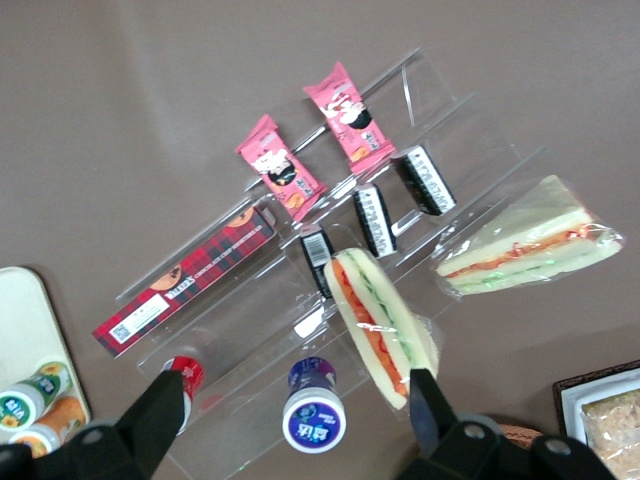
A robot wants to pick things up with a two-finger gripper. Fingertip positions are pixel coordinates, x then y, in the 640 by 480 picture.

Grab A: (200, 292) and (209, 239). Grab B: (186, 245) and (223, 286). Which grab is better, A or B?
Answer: B

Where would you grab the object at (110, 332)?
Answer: [[173, 256], [207, 297]]

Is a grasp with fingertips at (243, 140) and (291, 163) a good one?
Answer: No

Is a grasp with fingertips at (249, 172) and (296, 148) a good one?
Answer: Yes

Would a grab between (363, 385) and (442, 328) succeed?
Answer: Yes

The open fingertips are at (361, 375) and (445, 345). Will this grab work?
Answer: Yes

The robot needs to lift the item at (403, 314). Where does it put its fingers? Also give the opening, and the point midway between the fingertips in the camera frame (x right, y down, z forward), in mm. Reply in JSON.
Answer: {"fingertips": [[342, 351], [420, 299]], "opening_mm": 84, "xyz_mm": [51, 76, 346]}

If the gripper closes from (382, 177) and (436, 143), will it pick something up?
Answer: Yes

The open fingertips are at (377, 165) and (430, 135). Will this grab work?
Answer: Yes

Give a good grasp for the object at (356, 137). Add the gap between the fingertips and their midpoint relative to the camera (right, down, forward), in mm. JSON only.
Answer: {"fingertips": [[338, 168], [388, 130]], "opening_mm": 79, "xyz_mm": [49, -115, 486]}

